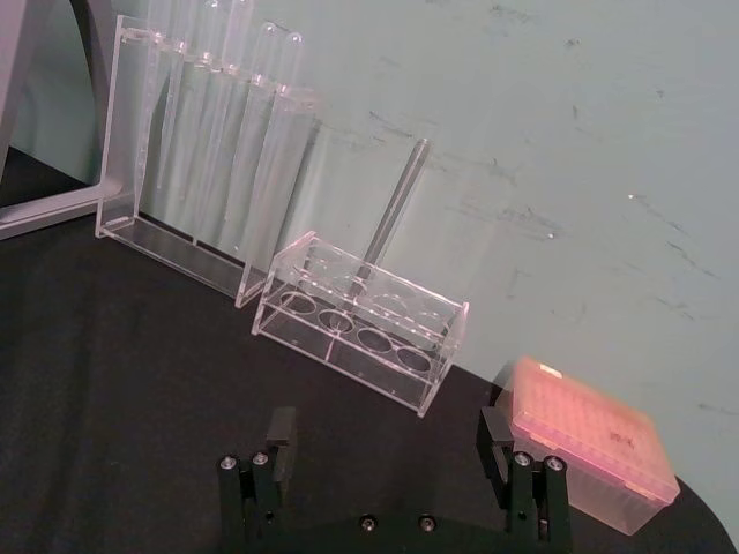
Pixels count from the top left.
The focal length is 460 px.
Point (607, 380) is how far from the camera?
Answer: 15.6 in, roughly.
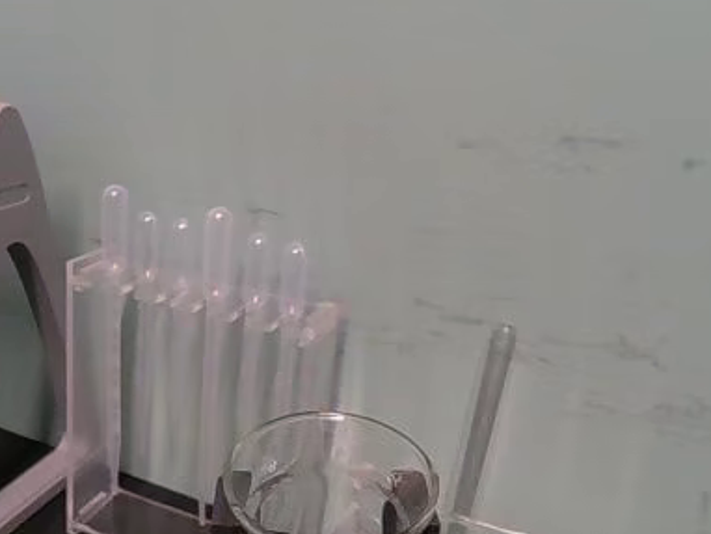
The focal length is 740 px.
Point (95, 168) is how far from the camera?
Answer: 18.5 in, roughly.
